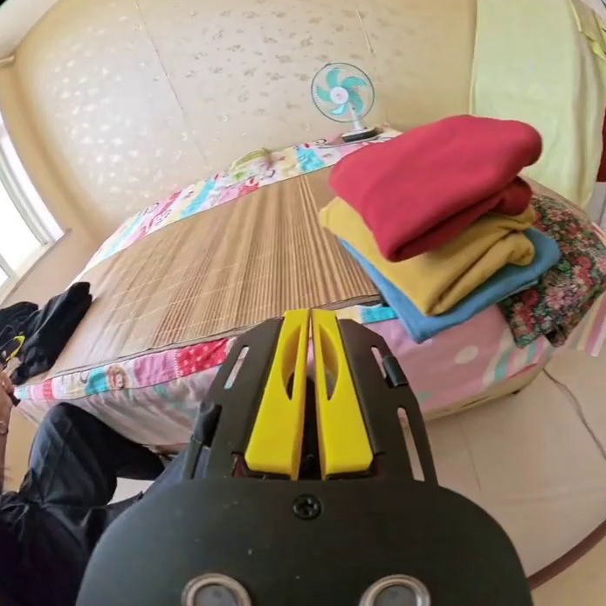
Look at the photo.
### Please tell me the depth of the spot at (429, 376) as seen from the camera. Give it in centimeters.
49.2 cm

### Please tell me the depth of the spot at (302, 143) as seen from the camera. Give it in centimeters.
163.6 cm

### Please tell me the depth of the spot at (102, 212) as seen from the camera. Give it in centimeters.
187.1 cm

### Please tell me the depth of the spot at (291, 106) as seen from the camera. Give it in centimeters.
143.7 cm

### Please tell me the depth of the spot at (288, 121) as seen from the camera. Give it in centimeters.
151.8 cm

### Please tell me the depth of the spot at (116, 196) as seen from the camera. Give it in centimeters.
178.6 cm

